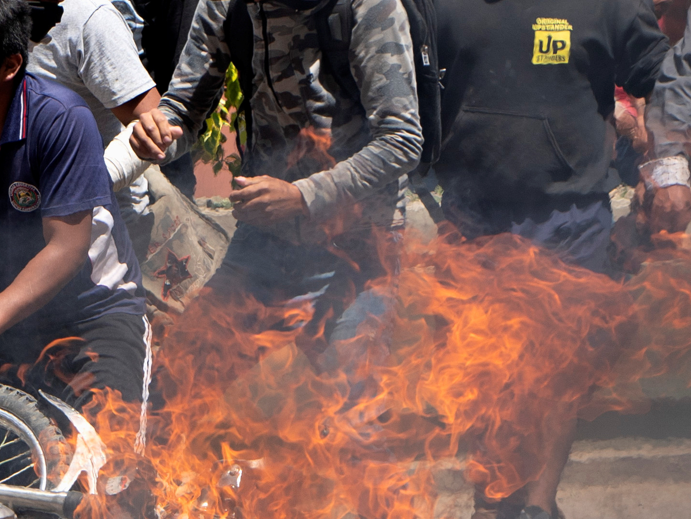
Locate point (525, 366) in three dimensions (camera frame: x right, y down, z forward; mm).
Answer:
(460, 273, 10474)

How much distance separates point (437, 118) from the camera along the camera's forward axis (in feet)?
38.5

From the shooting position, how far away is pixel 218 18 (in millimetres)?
11715

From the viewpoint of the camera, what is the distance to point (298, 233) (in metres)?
11.2

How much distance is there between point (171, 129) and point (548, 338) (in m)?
1.20

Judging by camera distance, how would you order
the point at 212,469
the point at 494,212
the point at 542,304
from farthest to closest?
the point at 494,212 → the point at 542,304 → the point at 212,469

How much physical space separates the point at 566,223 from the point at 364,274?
202 centimetres

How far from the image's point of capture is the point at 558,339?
35.6 feet

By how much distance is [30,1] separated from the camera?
10196mm

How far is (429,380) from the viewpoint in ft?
32.6

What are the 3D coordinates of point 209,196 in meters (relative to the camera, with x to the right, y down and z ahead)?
(-0.54, -0.25, 16.20)

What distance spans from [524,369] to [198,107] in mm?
1721

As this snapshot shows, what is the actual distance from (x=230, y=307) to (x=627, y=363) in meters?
1.45

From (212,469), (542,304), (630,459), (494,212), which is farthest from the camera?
(630,459)

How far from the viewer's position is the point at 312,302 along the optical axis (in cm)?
1128

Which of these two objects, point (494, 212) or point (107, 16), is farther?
point (494, 212)

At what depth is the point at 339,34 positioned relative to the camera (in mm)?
11273

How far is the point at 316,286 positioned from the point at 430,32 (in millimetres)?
922

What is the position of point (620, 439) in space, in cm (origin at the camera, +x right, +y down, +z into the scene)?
(108, 71, 1620)

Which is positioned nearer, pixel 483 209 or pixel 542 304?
pixel 542 304

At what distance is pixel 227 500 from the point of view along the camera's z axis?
894 centimetres

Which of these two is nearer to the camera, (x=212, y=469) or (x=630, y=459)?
(x=212, y=469)

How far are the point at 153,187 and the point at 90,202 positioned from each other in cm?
354
